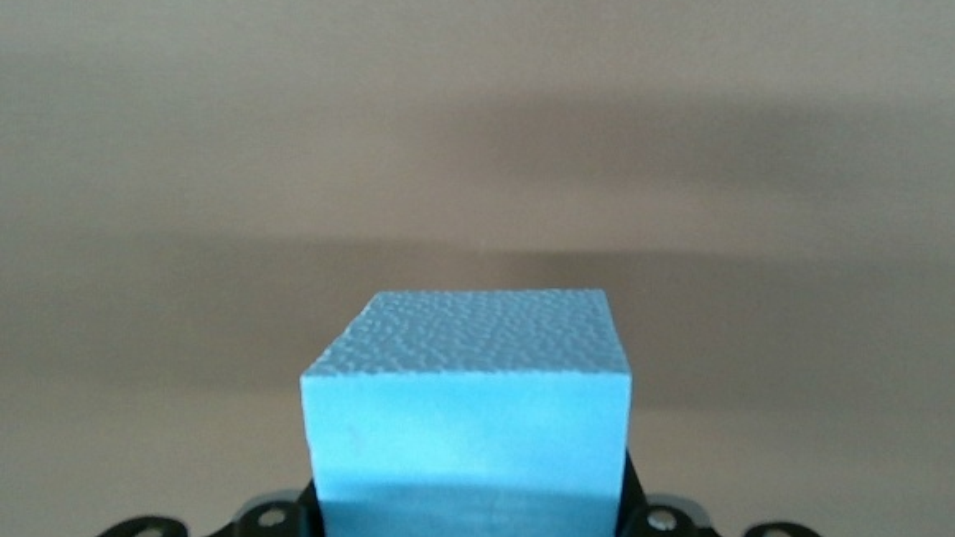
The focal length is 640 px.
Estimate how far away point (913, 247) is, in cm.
24.9
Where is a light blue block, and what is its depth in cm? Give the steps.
Location: (466, 414)
Edges: (312, 455), (623, 455)
Size in pixels = 623 - 312 = 311 px
Real size ~ 5.5 cm
Distance from the camera = focal length * real size / size in pixels = 640 * 5.5 / 311 = 11.3 cm
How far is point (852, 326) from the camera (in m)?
0.258
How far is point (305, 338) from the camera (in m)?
0.253
